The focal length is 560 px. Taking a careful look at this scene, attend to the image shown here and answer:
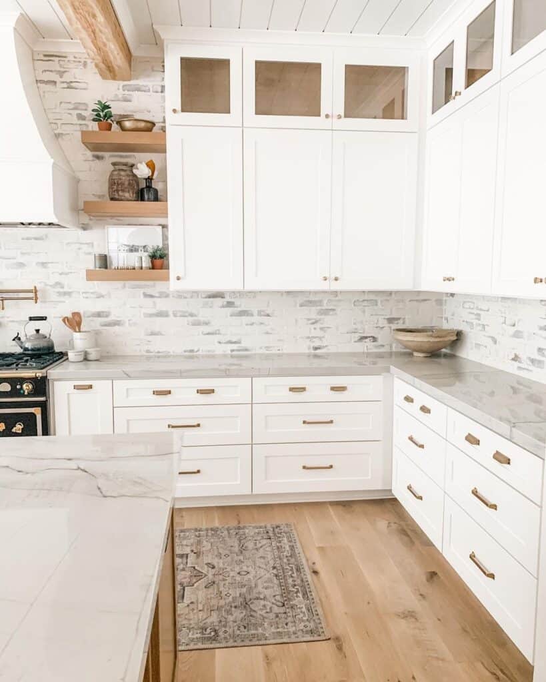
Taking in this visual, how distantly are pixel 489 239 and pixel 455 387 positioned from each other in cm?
70

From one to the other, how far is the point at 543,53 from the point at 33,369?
9.27ft

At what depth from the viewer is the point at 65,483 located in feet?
4.67

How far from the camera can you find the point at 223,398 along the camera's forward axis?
328cm

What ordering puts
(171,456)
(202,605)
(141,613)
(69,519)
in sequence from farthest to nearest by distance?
(202,605) → (171,456) → (69,519) → (141,613)

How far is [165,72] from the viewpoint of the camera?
328 cm

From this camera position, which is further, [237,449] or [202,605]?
[237,449]

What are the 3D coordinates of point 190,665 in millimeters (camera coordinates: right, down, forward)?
(-303, 1192, 2045)

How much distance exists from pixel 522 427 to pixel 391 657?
98cm

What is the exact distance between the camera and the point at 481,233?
2.64 meters

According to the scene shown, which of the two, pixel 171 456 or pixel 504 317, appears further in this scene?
pixel 504 317

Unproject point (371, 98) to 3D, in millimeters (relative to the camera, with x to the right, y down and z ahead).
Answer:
(593, -1467, 3377)

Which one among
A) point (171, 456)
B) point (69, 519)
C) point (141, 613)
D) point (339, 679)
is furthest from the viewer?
point (339, 679)

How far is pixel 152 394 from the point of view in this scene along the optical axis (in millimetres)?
3244

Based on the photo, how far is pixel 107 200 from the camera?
353 centimetres

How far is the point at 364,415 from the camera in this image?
337cm

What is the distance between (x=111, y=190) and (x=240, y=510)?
2100 millimetres

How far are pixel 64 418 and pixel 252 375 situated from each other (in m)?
1.10

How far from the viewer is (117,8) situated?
2.75 meters

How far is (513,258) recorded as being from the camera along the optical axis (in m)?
2.35

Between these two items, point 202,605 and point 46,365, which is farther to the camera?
point 46,365

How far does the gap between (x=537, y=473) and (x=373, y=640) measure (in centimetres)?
95

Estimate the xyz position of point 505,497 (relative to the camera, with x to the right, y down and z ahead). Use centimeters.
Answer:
(83, 56, 199)
